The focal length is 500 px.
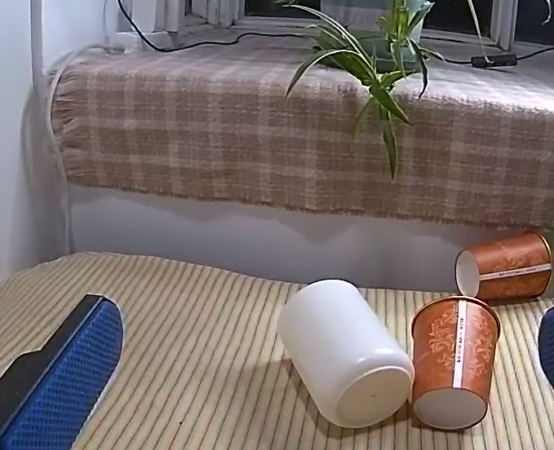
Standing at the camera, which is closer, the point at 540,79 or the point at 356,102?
the point at 356,102

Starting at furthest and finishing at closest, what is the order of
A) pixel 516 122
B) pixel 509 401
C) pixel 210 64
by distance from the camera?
pixel 210 64, pixel 516 122, pixel 509 401

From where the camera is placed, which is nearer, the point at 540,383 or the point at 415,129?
the point at 540,383

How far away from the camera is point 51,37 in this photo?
0.52 m

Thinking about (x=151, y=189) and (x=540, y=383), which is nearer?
(x=540, y=383)

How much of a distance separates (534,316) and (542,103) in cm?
22.0

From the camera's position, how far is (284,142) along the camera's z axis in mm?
496

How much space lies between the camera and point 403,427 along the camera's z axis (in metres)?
0.33

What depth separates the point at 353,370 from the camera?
305mm

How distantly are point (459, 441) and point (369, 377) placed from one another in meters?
0.09

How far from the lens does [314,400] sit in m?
0.36

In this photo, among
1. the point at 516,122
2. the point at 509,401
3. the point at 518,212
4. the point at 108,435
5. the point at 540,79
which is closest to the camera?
the point at 108,435

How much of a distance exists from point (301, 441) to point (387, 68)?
32.3 centimetres

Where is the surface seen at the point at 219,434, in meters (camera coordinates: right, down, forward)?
(-0.042, 0.146, 0.328)

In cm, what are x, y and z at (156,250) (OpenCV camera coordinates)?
(-14.1, 3.2, 57.8)

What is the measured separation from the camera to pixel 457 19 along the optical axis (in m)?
1.11

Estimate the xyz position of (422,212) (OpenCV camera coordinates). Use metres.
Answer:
(0.149, -0.012, 0.504)

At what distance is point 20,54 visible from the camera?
47.8 cm

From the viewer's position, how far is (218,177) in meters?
0.53

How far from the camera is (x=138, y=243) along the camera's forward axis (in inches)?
22.80

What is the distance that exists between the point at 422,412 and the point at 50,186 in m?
0.47

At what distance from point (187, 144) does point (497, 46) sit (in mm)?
906

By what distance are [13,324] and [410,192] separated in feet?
1.34
